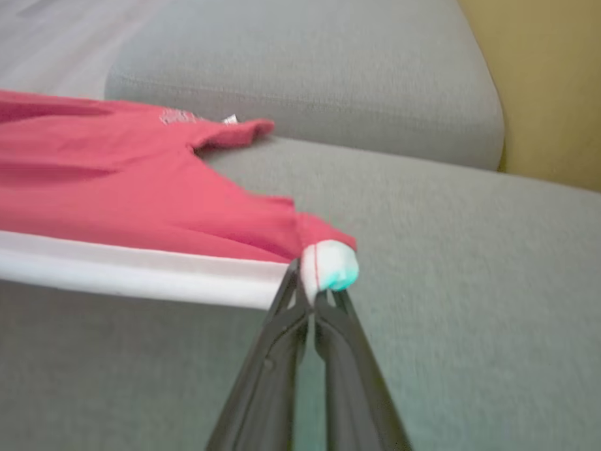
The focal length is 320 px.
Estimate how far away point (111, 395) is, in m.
0.15
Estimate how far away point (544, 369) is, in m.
0.17
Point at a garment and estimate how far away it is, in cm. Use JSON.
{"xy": [74, 169], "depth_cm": 20.7}
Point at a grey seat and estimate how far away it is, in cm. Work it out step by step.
Pixel: (344, 58)
Edge pixels: (147, 24), (491, 79)
Size in pixels = √((491 − 147)² + (79 − 24)²) = 348 px
Physical size ≈ 49.2 cm
Depth = focal length × physical size / size in pixels = 320 × 49.2 / 348 = 45.2 cm
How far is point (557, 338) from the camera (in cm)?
18.5
